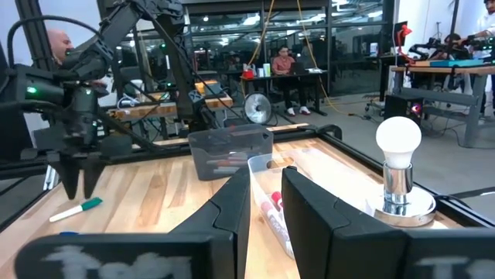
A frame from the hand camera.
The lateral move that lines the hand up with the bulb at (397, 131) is 20.6 centimeters to the right.
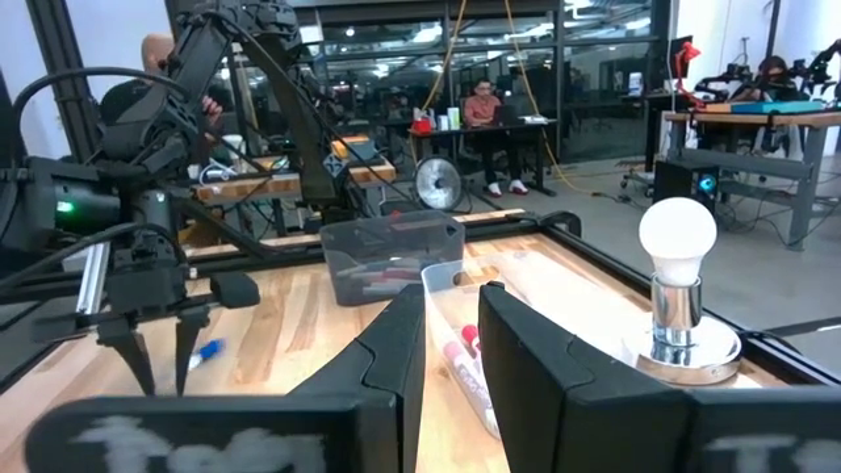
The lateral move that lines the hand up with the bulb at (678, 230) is 20.6 centimeters to the right.
